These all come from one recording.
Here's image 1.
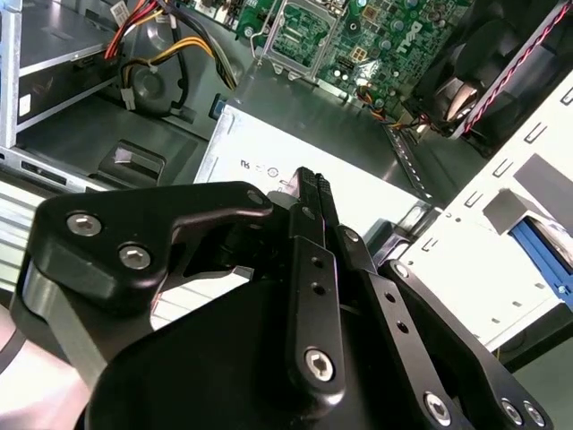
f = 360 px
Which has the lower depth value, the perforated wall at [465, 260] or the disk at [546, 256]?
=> disk
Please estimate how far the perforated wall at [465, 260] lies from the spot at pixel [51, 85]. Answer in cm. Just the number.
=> 46.1
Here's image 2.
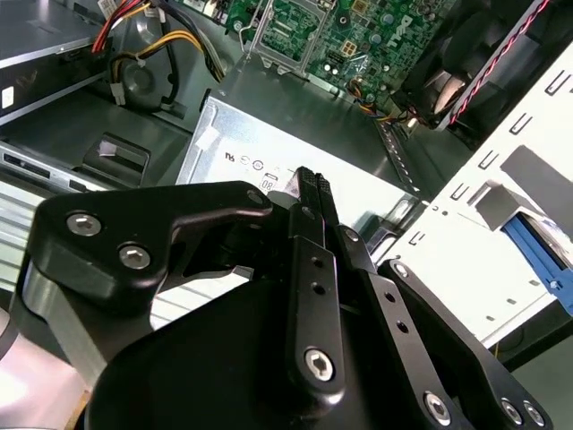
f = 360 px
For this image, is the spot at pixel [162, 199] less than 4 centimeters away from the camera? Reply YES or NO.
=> NO.
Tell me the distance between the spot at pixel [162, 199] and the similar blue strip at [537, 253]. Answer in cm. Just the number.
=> 35.0
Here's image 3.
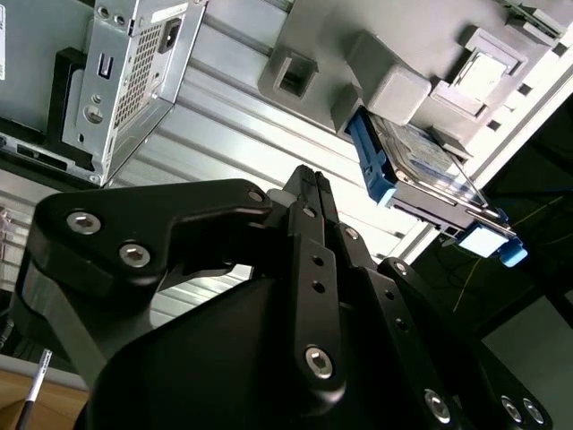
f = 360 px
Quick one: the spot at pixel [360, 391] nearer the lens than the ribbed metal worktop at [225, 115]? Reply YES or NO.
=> YES.
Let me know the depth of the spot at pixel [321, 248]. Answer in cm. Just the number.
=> 10.1
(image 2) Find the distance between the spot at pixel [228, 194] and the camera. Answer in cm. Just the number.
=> 10.8
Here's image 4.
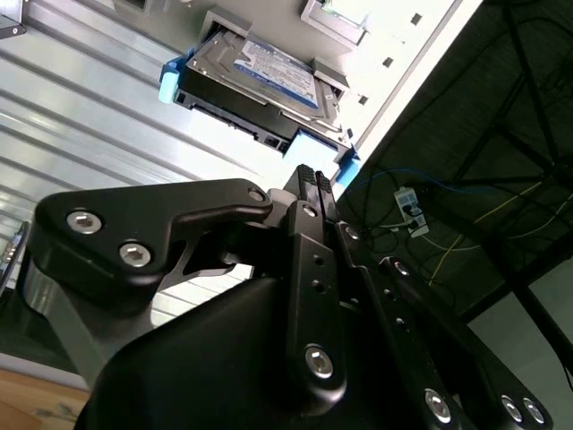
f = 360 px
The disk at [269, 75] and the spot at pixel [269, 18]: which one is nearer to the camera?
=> disk at [269, 75]
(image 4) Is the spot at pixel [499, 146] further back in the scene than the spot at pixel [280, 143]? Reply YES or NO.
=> YES.
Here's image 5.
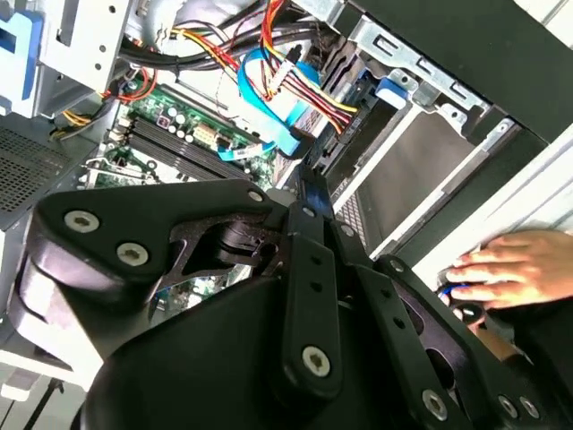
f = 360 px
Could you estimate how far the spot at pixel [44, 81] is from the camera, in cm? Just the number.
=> 19.5
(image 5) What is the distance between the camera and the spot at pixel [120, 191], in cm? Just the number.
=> 8.4
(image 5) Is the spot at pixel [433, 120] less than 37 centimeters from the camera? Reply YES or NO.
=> YES.
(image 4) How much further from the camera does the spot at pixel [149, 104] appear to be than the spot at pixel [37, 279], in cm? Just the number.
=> 27.5
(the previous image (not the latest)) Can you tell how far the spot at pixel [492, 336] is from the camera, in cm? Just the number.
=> 162.3
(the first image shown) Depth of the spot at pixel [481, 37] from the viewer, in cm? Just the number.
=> 20.8
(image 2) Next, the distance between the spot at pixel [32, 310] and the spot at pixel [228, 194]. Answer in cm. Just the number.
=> 5.6
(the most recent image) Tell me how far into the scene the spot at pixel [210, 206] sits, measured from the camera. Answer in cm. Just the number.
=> 9.8
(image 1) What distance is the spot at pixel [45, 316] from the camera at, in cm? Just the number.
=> 7.3
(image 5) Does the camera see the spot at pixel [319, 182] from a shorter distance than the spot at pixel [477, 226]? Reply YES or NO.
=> YES.
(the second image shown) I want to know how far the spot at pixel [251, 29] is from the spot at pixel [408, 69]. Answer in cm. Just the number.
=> 13.9
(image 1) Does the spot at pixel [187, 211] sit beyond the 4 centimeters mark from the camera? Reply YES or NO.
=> YES.
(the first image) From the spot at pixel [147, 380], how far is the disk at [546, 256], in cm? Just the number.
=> 37.3
